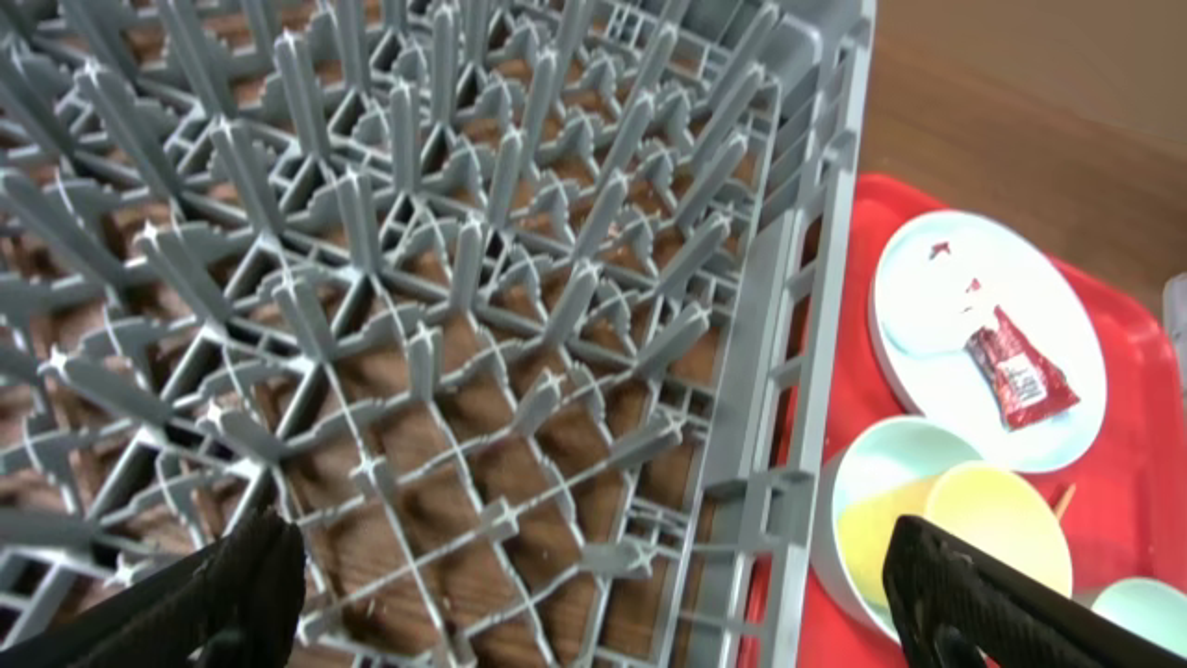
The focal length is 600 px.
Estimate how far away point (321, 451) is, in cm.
28.6
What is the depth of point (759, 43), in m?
0.366
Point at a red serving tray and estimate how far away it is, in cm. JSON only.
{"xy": [1126, 511], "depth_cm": 40.3}
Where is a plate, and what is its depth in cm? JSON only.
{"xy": [937, 381], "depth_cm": 39.3}
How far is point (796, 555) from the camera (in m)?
0.229
